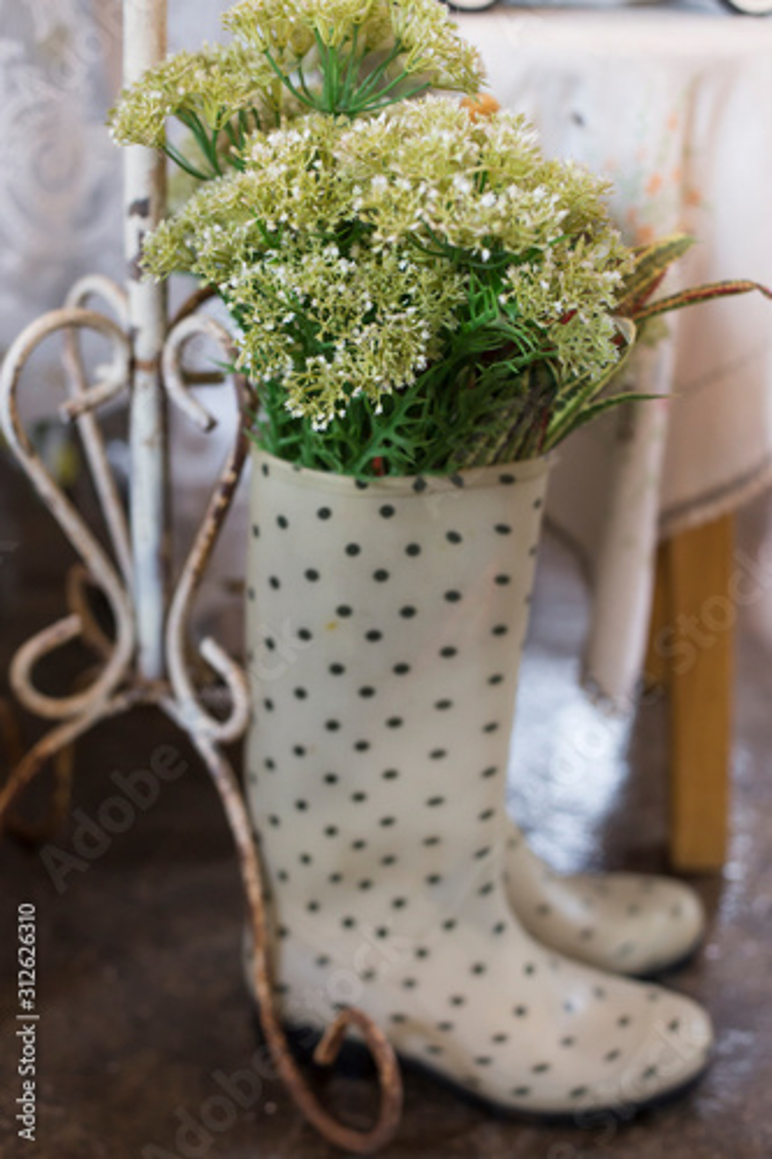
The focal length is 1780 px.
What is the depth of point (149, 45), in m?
0.99
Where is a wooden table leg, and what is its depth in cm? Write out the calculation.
Pixel: (698, 687)
Opposite edges: (698, 529), (698, 868)
Size in the image = 868 - 529 = 339 px
Physical size: about 25.3 cm
Depth = focal length * physical size / size in the image = 1780 * 25.3 / 339 = 132.8 cm
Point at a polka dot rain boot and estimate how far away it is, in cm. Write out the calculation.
Pixel: (420, 791)
Opposite edges: (323, 476), (522, 1111)
Size in the image = sqrt((522 - 323)^2 + (1111 - 476)^2) = 665 px
Physical size: about 40.3 cm
Depth = focal length * physical size / size in the image = 1780 * 40.3 / 665 = 107.9 cm
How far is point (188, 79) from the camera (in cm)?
91.8
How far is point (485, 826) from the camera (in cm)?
109.9
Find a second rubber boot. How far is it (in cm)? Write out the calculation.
Pixel: (603, 912)
Opposite edges: (506, 881), (698, 942)
Size in the image = sqrt((698 - 506)^2 + (942 - 881)^2) = 201 px
Physical size: about 13.9 cm
Depth = focal length * physical size / size in the image = 1780 * 13.9 / 201 = 123.1 cm
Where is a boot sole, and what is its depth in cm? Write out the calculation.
Pixel: (578, 1120)
Opposite edges: (258, 1037), (694, 1088)
Size in the image = sqrt((694 - 258)^2 + (1088 - 1037)^2) = 439 px
Physical size: about 28.2 cm
Depth = focal length * physical size / size in the image = 1780 * 28.2 / 439 = 114.3 cm
